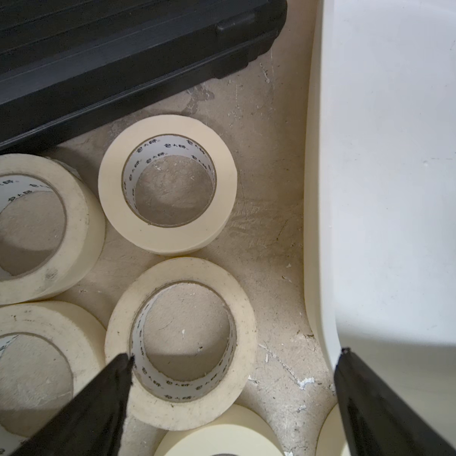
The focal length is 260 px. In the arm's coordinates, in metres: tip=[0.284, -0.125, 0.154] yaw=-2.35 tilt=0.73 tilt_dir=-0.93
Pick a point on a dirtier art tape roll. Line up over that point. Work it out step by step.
Dirtier art tape roll: at (174, 404)
Where the gripper would land: (219, 324)
Gap right in the image ≈ -0.034 m
Gap up in the image ≈ -0.047 m
Image right, in the arm's axes = (cos(yaw), sin(yaw)) = (cos(-2.35), sin(-2.35)) = (-0.703, -0.711)
Image up, in the arm's axes = (-sin(yaw), cos(yaw)) = (0.711, -0.703)
Move = gap right × image right + gap up × image up = -0.034 × (-0.703, -0.711) + (-0.047) × (0.711, -0.703) = (-0.010, 0.057) m
New position = tip + move = (0.284, -0.125) + (-0.010, 0.057) = (0.274, -0.068) m
Distance to move = √((-0.010)² + 0.057²) = 0.058 m
Lined up to begin with (within 0.02 m)? 0.058 ≥ 0.02, so no
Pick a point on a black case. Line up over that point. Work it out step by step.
Black case: at (0, 76)
Where the gripper would land: (219, 324)
Gap right in the image ≈ -0.158 m
Gap up in the image ≈ 0.163 m
Image right, in the arm's axes = (cos(yaw), sin(yaw)) = (cos(-2.35), sin(-2.35)) = (-0.703, -0.711)
Image up, in the arm's axes = (-sin(yaw), cos(yaw)) = (0.711, -0.703)
Move = gap right × image right + gap up × image up = -0.158 × (-0.703, -0.711) + 0.163 × (0.711, -0.703) = (0.227, -0.002) m
New position = tip + move = (0.284, -0.125) + (0.227, -0.002) = (0.511, -0.127) m
Distance to move = √(0.227² + (-0.002)²) = 0.227 m
Lined up to begin with (within 0.02 m)? 0.227 ≥ 0.02, so no
